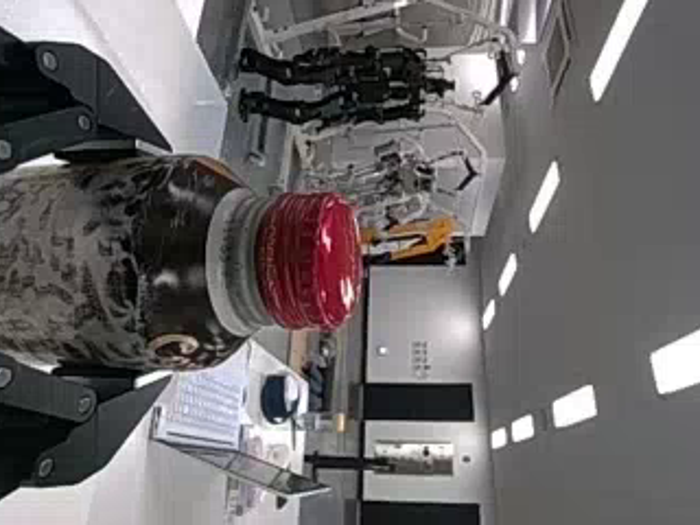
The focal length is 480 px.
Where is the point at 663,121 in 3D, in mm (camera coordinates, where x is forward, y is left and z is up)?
(2973, -2041, 918)

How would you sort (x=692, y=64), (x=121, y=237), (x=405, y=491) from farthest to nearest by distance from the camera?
(x=405, y=491), (x=692, y=64), (x=121, y=237)

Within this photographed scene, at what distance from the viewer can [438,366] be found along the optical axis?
7596 millimetres

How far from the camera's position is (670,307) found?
9.521 ft

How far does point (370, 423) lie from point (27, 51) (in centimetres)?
793.8

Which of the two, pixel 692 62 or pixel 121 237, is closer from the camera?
pixel 121 237

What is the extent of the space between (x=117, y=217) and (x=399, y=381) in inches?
301.74

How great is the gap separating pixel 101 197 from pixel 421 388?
25.568 feet

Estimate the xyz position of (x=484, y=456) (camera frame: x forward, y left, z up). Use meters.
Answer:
(7.359, -2.120, -3.044)

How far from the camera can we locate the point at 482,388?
752.9 centimetres

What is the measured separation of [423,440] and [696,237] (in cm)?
573.2

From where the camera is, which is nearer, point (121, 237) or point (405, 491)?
point (121, 237)

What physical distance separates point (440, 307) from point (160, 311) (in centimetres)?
793.4

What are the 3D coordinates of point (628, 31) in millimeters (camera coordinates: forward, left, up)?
(3388, -2064, 1709)

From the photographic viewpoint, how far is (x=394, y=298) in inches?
309.82

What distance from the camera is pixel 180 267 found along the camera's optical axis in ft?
0.40

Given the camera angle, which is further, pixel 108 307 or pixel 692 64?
pixel 692 64

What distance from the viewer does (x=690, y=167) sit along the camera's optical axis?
2.72m

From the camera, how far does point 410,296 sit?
25.884ft

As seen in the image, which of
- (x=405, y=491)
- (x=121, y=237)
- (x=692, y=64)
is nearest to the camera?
(x=121, y=237)

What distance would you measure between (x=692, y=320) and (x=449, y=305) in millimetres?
5260

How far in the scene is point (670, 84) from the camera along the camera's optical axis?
290.8 cm

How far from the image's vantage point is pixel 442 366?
24.923ft
